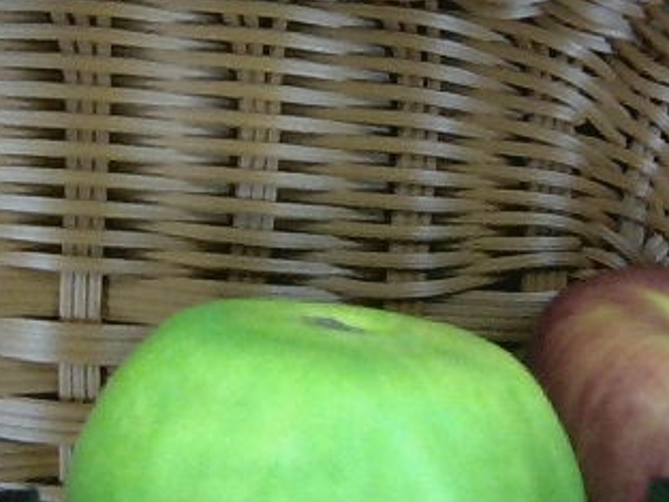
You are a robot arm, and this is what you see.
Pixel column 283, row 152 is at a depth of 0.200 m.
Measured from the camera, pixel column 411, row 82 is 0.206 m away.
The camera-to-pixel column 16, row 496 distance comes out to 0.142 m.
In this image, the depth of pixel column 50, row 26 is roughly 0.185 m.
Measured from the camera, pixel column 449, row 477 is 0.144 m away.
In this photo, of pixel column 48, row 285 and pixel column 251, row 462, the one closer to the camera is pixel column 251, row 462.
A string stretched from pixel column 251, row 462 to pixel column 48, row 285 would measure 0.074 m.
